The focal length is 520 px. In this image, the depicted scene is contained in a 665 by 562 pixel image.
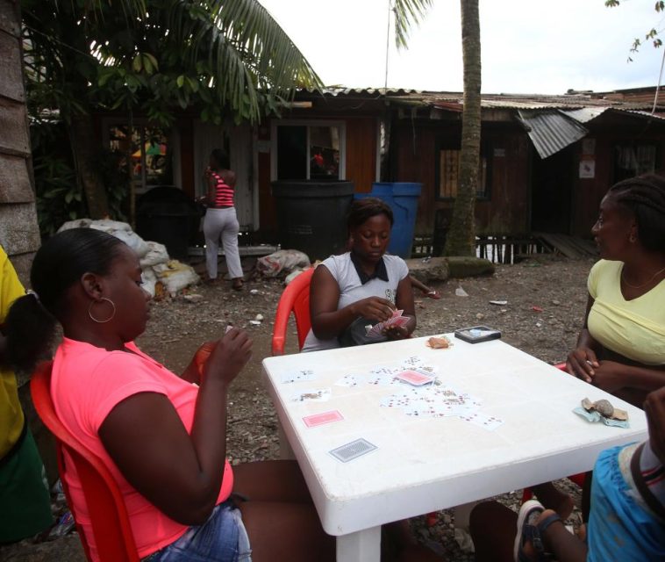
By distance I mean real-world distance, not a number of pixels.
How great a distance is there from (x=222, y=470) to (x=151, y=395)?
26 cm

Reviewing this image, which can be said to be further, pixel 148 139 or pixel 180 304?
pixel 148 139

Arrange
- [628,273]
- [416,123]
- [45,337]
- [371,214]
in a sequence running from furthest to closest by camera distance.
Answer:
1. [416,123]
2. [371,214]
3. [628,273]
4. [45,337]

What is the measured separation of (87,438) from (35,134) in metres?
7.48

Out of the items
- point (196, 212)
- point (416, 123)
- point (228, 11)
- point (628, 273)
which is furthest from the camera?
point (416, 123)

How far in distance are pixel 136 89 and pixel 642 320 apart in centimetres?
590

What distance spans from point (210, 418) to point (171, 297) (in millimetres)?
5388

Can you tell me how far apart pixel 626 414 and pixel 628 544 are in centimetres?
64

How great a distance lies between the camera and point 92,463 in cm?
118

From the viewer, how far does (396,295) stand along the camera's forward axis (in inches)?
111

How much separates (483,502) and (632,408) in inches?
22.3

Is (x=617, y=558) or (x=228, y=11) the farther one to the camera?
(x=228, y=11)

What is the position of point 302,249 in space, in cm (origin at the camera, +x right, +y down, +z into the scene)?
(-46, -47, 790)

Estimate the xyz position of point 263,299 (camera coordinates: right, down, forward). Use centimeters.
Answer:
(-87, 23, 659)

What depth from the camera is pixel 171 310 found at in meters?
5.99

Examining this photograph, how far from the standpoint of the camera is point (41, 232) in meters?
7.29

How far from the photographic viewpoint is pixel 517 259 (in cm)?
1082

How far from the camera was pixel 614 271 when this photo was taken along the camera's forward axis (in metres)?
2.34

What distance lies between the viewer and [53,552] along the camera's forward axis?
216cm

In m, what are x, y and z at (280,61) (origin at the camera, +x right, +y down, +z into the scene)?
(-0.62, -2.61, 6.25)

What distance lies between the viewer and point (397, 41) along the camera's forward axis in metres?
7.37

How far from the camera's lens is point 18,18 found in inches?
103
